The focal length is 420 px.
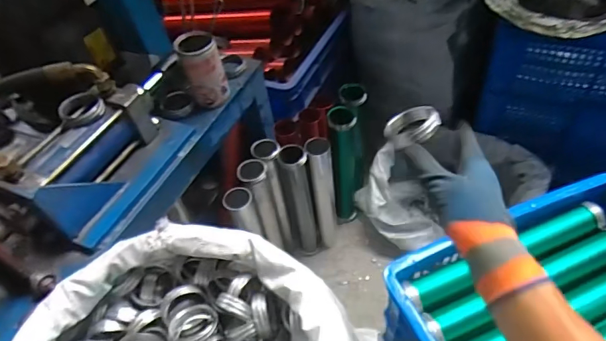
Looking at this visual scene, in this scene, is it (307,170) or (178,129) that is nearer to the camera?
(178,129)

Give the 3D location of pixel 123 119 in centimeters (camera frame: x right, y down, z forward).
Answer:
(-25.9, -7.3, 63.3)

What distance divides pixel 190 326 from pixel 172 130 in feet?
1.047

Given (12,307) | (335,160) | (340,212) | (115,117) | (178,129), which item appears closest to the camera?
(12,307)

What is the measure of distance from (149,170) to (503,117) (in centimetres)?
82.6

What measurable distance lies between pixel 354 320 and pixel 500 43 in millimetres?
710

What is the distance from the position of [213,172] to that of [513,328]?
2.853 feet

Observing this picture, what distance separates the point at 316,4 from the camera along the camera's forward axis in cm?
107.0

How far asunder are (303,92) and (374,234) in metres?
0.409

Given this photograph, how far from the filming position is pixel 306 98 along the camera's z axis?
104.3 cm

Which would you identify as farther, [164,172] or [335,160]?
[335,160]

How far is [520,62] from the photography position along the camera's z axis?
35.96 inches

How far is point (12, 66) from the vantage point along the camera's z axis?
705 millimetres

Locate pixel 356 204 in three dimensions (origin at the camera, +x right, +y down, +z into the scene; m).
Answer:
(0.144, 0.091, 1.137)

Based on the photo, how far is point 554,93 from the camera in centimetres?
93.1

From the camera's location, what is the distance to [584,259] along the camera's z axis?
0.654m

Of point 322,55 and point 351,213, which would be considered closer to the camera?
point 322,55

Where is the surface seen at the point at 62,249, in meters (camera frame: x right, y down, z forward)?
(-0.317, 0.104, 0.570)

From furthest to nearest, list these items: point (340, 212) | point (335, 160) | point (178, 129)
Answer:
point (340, 212) → point (335, 160) → point (178, 129)

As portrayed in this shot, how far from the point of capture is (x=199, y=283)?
1.735ft

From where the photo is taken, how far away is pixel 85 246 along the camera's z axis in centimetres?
56.4

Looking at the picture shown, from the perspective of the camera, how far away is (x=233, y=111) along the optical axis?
30.95 inches

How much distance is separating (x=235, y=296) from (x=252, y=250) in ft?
0.193
